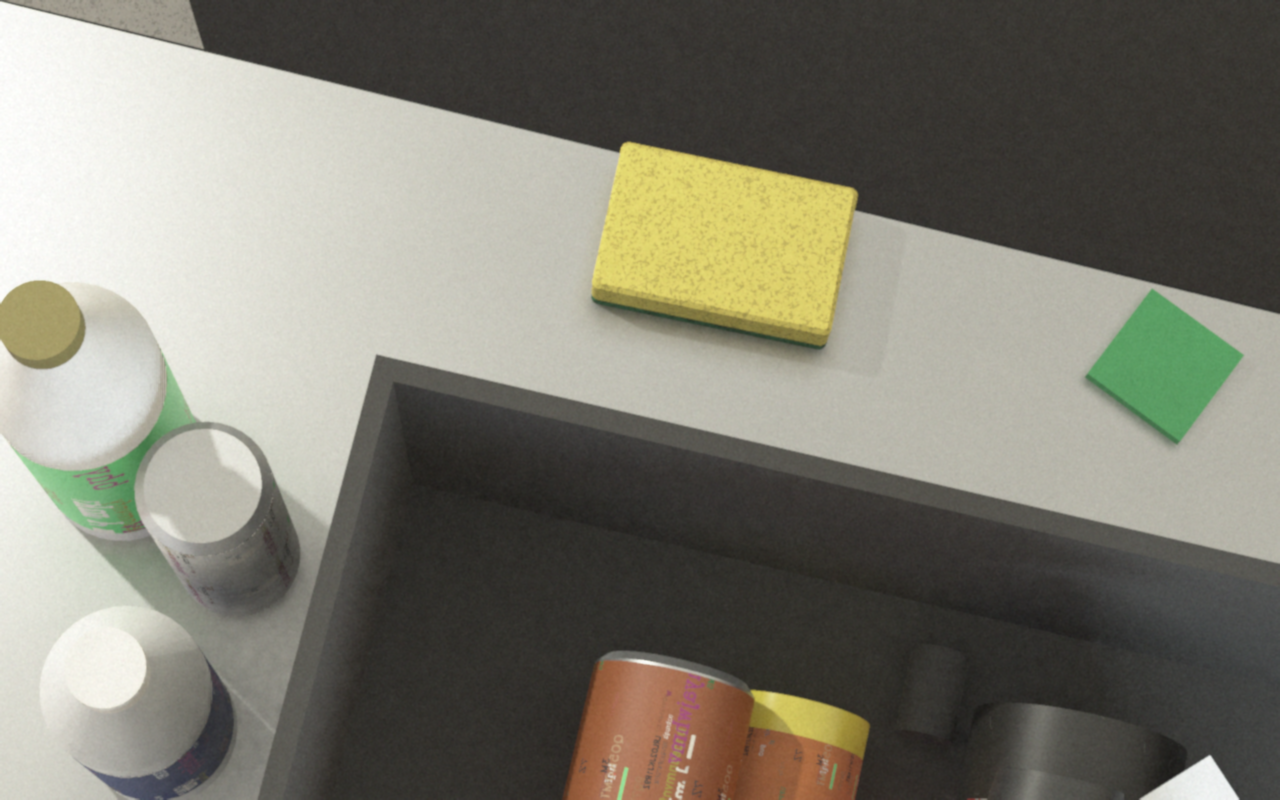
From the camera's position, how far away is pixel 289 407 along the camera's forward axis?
3.925 ft

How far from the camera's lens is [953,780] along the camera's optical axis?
3.810 feet

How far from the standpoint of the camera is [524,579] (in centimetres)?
117.7

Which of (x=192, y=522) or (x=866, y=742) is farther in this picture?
(x=866, y=742)

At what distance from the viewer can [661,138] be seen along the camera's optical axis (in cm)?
199.1

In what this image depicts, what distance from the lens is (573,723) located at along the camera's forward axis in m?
1.162

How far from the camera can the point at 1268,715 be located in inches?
46.19

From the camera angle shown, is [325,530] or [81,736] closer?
[81,736]

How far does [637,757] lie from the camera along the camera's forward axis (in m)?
1.061

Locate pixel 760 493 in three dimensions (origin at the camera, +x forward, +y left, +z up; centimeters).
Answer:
(106.1, -4.7, -3.6)

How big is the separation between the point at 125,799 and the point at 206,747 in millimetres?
79

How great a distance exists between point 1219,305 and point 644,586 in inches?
11.36

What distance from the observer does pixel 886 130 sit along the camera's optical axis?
1872 millimetres

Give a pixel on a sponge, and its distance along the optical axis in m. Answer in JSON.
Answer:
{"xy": [724, 246], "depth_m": 1.195}

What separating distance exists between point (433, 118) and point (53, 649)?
0.315m

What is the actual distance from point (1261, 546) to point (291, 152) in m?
0.463

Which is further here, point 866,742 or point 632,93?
point 632,93

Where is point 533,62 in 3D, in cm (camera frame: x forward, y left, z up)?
(191.0, 7.4, 23.6)
